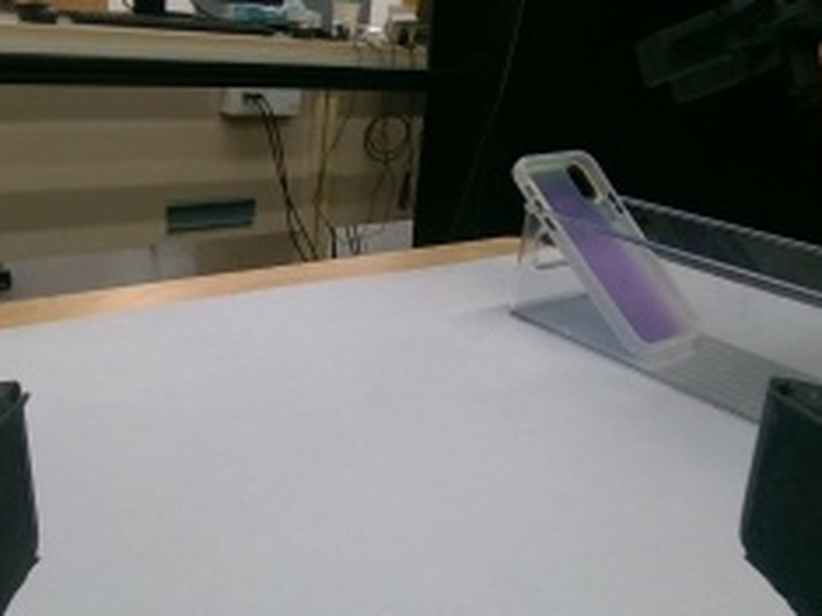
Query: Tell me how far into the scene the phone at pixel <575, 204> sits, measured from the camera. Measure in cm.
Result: approx. 48.2 centimetres
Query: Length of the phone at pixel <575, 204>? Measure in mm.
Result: approx. 155 millimetres
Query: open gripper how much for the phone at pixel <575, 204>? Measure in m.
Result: approx. 0.039 metres
